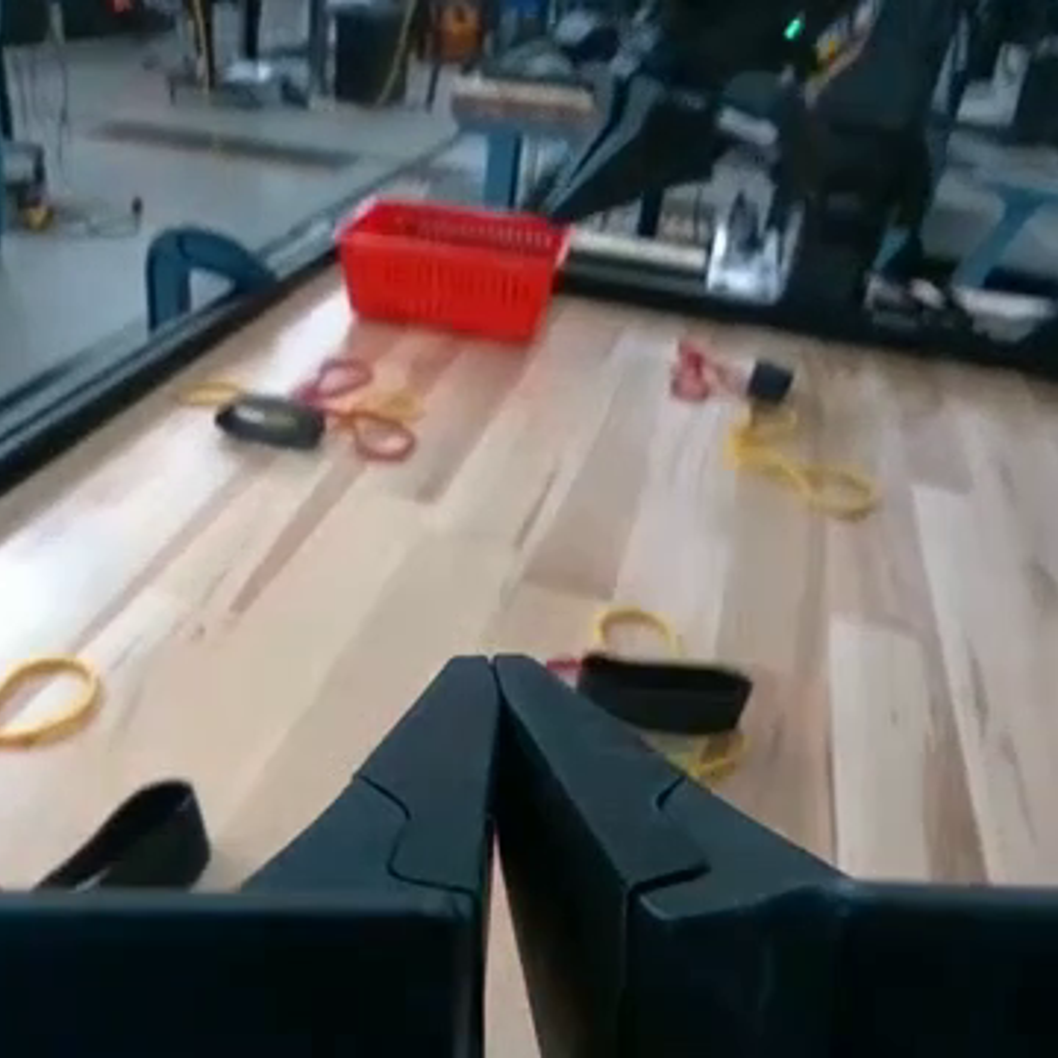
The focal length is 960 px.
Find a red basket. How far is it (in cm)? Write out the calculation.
Location: (448, 265)
Edge pixels: (343, 249), (552, 284)
Size in the image = √((552 - 343)² + (284 - 249)²) = 212 px
Real size ≈ 13.8 cm
Distance from the camera = focal length × real size / size in the image = 960 × 13.8 / 212 = 62.5 cm
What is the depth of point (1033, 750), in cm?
33.5
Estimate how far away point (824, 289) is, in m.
0.66
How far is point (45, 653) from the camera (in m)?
0.35
